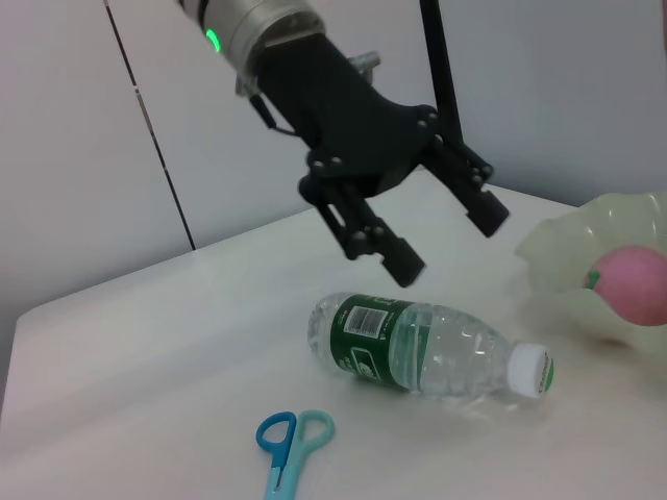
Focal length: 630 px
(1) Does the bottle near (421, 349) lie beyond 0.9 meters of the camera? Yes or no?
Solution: no
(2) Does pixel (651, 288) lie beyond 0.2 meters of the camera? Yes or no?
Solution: yes
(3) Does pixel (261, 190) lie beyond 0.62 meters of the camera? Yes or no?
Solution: yes
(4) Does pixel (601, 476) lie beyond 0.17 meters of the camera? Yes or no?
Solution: yes
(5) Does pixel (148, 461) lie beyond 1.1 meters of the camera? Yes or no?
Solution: no
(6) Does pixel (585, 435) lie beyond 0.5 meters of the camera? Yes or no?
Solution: no
